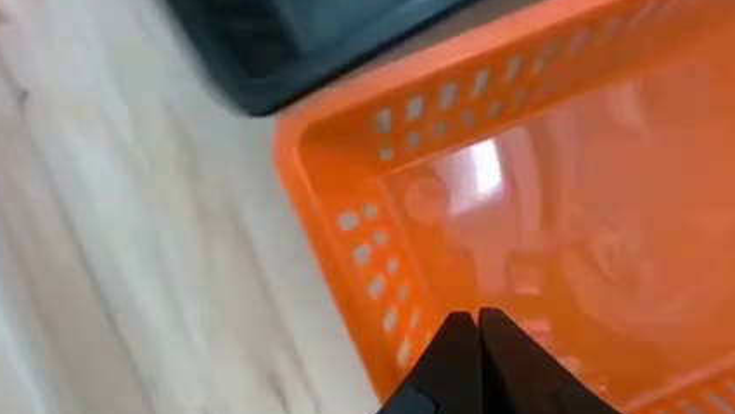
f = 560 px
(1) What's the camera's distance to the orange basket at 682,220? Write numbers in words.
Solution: nineteen centimetres
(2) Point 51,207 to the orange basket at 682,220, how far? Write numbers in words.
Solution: twenty-two centimetres
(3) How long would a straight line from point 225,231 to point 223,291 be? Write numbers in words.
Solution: two centimetres
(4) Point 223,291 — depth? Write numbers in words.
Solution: twenty centimetres
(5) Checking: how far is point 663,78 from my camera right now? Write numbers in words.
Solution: nineteen centimetres
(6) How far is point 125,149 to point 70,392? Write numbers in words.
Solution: nine centimetres
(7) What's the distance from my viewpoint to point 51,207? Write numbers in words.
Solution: twenty centimetres
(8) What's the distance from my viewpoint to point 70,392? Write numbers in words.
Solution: twenty centimetres
